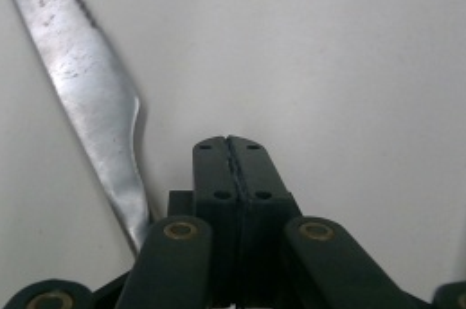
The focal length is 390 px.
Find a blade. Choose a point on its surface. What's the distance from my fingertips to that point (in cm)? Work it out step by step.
Where the fingertips would meet: at (232, 192), depth ≈ 11.2 cm
Blade: at (85, 69), depth ≈ 12.2 cm
Ahead = object depth − fingertip depth = 12.2 − 11.2 = 1.0 cm
Right of the fingertips ≈ -4.5 cm
Down from the fingertips ≈ -3.8 cm
Total distance = √(ahead² + right² + down²) = √(1.0² + (-4.5)² + (-3.8)²) = 6.0 cm
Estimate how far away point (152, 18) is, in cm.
12.2
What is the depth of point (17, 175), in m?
0.122
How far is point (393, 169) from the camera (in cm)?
12.6
